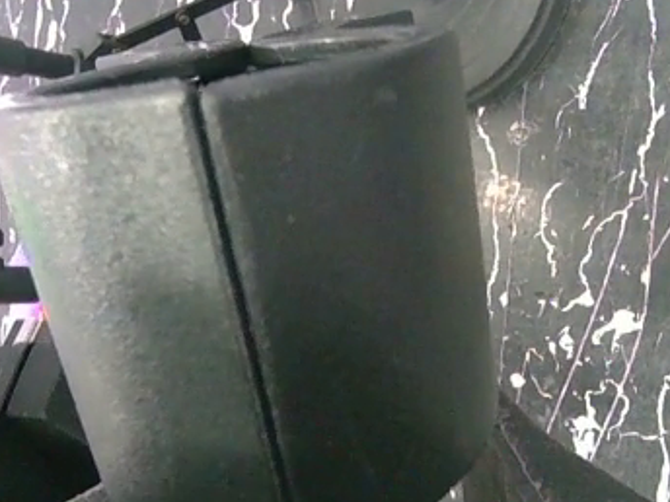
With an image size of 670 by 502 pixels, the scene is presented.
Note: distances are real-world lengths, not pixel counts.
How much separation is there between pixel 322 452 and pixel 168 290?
0.072 ft

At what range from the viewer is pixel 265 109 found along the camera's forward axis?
2.59 inches

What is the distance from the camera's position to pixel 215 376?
71 millimetres

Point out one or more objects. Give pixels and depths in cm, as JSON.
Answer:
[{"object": "black microphone", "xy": [258, 253], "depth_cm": 6.8}]

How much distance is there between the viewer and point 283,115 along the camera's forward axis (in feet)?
0.218

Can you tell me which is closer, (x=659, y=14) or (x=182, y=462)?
(x=182, y=462)

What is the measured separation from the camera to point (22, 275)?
0.380 metres

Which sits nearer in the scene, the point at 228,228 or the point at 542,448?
the point at 228,228

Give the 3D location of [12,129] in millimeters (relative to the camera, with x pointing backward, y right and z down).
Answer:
(-71, -29, -11)

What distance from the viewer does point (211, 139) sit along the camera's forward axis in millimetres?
65

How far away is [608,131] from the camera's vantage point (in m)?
0.305

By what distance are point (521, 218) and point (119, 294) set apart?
0.924 feet

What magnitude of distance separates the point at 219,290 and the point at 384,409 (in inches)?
0.86

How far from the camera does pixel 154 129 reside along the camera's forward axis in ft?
0.213

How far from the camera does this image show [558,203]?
32.0 centimetres

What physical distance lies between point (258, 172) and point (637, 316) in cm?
26.2

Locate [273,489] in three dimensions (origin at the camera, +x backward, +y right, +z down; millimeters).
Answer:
(-74, -6, 23)

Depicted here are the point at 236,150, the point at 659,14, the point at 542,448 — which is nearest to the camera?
the point at 236,150
